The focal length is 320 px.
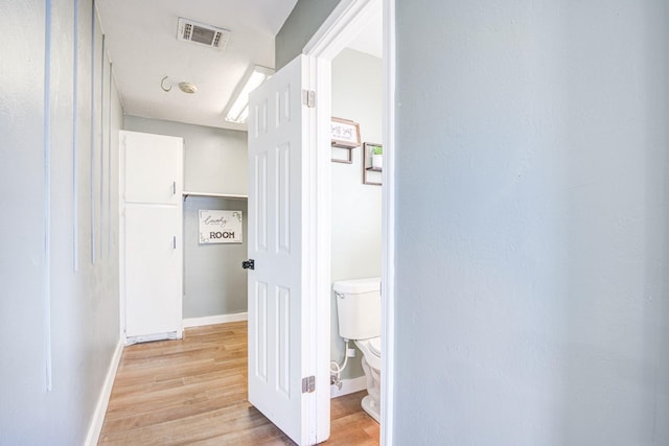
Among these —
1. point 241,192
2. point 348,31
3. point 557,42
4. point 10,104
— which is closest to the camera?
point 557,42

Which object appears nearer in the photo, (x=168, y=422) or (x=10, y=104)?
(x=10, y=104)

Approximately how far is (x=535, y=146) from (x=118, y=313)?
352cm

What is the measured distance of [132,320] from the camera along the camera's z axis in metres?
3.21

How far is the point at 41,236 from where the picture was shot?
97cm

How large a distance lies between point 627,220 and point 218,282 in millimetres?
4046

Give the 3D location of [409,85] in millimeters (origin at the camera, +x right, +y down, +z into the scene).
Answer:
(230, -425, 998)

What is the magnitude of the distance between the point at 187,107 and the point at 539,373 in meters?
3.63

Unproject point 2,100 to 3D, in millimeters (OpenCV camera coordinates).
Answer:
(-750, -276, 731)

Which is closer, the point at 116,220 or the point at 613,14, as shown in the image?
the point at 613,14

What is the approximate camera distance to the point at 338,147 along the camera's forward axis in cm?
224

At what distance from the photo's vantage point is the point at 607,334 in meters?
0.56

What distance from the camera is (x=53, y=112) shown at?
1062 millimetres

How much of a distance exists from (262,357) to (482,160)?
5.78ft

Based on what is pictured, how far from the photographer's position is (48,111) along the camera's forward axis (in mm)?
1003

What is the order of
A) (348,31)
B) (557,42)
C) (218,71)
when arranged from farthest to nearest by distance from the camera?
(218,71)
(348,31)
(557,42)

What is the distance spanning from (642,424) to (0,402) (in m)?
1.25

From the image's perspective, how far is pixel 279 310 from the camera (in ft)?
6.04

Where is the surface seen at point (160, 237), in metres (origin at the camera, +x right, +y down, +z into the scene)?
(-1.80, 0.15, 3.35)

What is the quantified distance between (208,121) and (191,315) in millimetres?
2310

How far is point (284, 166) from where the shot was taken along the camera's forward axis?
1.80 m

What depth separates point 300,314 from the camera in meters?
1.69
